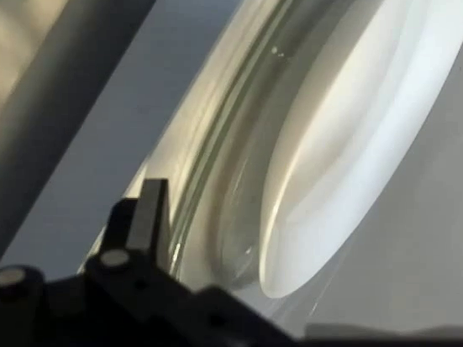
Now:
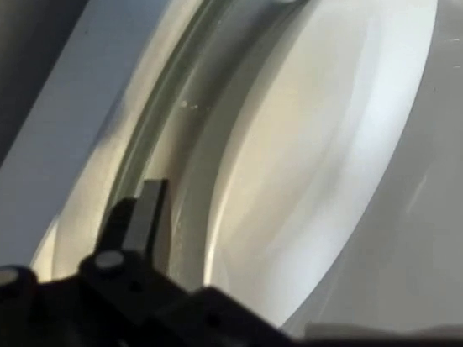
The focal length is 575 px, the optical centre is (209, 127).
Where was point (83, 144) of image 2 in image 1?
[175, 93]
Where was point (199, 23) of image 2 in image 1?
out of view
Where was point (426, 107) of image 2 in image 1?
[450, 86]
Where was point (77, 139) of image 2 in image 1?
[169, 87]
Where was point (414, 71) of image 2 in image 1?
[452, 49]
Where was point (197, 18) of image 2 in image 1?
out of view
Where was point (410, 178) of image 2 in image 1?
[429, 153]
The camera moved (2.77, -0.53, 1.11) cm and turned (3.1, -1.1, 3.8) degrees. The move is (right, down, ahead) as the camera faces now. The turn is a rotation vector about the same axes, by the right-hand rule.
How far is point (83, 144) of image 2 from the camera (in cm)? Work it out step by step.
Same point in image 1: (175, 93)
Lens distortion: small
Corrected for the turn = (175, 93) rotated by (-3.1, 1.1, -3.8) degrees = (185, 126)
Parallax in x = 185 − 83 = 102 px
Pixels from centre = 185 − 209 = -24 px
Depth = (focal length × move right − pixels from centre × move ahead) ÷ parallax = (575 × 2.77 − (-24) × 1.11) ÷ 102 = (1592.75 − (-26.64)) ÷ 102 = 1619.39 ÷ 102 = 15.9 cm
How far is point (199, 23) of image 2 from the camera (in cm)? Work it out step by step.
Same point in image 1: out of view, so can't triangulate
Estimated depth ≈ 17.0 cm
